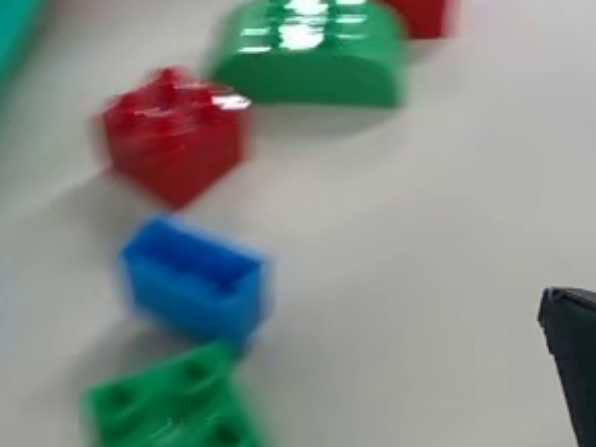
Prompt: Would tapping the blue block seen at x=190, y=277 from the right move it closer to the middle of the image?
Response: no

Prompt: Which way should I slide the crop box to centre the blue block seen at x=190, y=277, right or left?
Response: left

